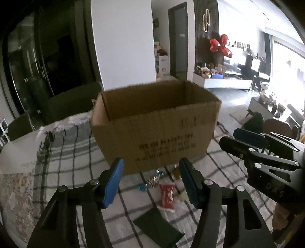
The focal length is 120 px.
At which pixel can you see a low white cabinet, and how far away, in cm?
(225,82), 193.6 cm

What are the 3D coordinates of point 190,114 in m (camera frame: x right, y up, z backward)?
(0.062, 0.025, -0.178)

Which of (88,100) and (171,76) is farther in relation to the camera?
(171,76)

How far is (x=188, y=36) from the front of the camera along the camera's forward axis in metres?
1.751

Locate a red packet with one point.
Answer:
[167, 196]

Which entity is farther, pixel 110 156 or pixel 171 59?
pixel 171 59

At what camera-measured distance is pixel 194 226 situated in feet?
0.507

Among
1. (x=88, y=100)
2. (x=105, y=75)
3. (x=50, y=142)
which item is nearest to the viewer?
(x=50, y=142)

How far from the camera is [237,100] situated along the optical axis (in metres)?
2.034

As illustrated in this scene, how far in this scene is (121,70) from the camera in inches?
42.17

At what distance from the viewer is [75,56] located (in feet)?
3.066

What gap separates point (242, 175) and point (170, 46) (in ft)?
11.235

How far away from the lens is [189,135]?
209 mm

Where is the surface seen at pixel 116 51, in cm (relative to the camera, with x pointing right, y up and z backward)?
(-34.1, 76.2, -92.6)

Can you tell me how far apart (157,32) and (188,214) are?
168.11 inches

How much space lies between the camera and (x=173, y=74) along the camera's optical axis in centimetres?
309.5

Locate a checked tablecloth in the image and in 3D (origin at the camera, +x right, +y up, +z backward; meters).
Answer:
(72, 153), at (-0.248, -0.073, -0.305)

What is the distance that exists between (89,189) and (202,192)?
0.077 metres

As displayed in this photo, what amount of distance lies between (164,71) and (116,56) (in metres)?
2.499

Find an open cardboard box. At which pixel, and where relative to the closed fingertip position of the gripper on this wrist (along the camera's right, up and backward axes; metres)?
[152, 130], offset (0.003, 0.034, -0.048)

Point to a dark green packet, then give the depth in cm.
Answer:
(158,227), 15.7 cm

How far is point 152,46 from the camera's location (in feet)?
3.273
